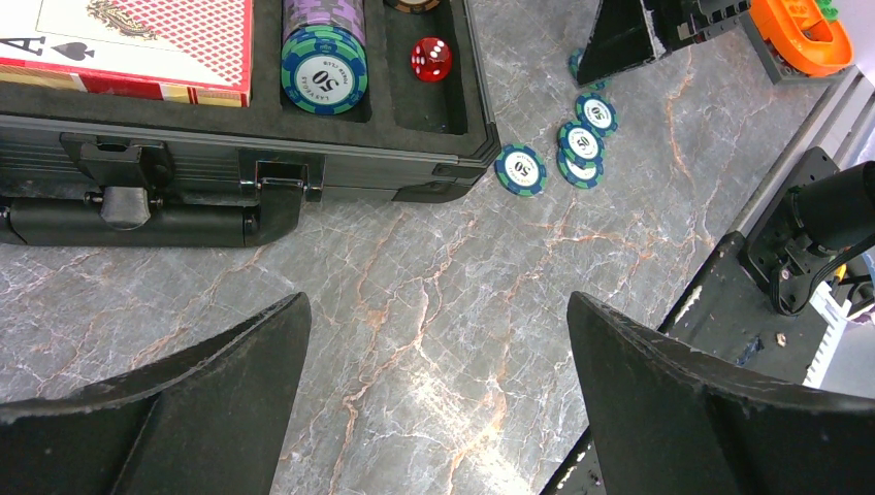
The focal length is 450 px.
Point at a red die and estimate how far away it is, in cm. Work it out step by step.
Location: (432, 56)
Opposite edges: (431, 37), (431, 81)
Size in pixels = 81 - 37 = 44 px
Physical size: about 2.3 cm
Depth = focal length * physical size / size in pixels = 450 * 2.3 / 44 = 23.5 cm
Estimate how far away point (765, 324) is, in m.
0.350
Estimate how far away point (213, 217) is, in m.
0.207
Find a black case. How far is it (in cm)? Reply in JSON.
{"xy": [201, 174], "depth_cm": 19.5}
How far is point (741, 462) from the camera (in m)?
0.063
